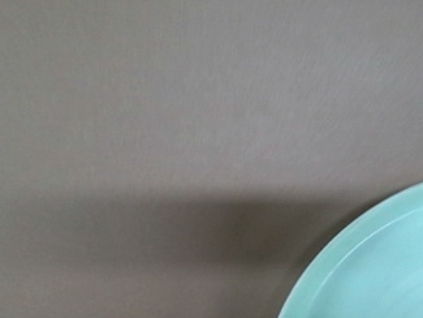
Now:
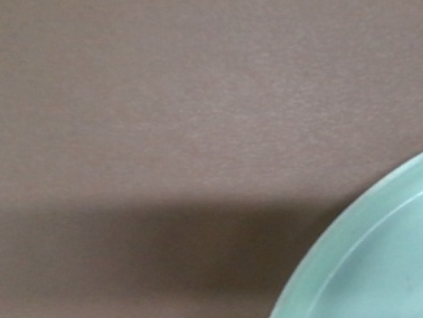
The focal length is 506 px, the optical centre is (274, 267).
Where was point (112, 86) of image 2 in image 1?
[180, 129]
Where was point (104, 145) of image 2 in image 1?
[171, 171]
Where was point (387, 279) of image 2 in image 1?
[371, 278]
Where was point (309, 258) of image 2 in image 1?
[316, 261]
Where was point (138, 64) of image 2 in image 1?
[199, 114]
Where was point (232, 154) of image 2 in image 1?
[264, 182]
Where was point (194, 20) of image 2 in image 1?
[242, 85]
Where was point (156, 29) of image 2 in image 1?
[214, 90]
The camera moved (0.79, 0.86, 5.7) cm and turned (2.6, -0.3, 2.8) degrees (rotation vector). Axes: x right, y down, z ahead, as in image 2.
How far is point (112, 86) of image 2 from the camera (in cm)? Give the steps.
Same point in image 1: (180, 129)
Lens distortion: small
Without the rotation = (180, 129) rotated by (-2.6, 0.3, -2.8) degrees = (178, 158)
Disparity in y = 158 - 86 = 72 px
Pixels from centre = 158 - 267 = -109 px
Depth = (focal length * move down - pixels from centre * move ahead) / disparity = (506 * 0.86 - (-109) * 5.7) / 72 = (435.16 - (-621.3)) / 72 = 1056.46 / 72 = 14.7 cm
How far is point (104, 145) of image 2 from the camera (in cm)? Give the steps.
Same point in image 1: (171, 171)
Lens distortion: small
Without the rotation = (171, 171) rotated by (-2.6, 0.3, -2.8) degrees = (171, 200)
Disparity in x = 171 - 104 = 67 px
Pixels from centre = 171 - 274 = -103 px
Depth = (focal length * move right - pixels from centre * move ahead) / disparity = (506 * 0.79 - (-103) * 5.7) / 67 = (399.74 - (-587.1)) / 67 = 986.84 / 67 = 14.7 cm
